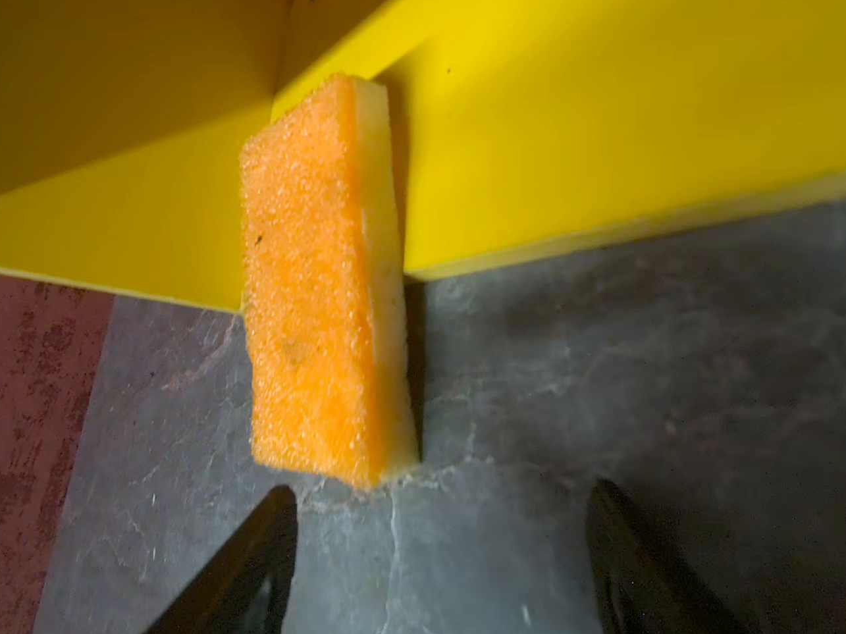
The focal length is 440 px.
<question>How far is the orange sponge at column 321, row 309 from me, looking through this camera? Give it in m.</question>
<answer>Approximately 0.140 m.</answer>
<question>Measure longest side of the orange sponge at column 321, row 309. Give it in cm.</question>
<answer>Looks like 11.5 cm.</answer>
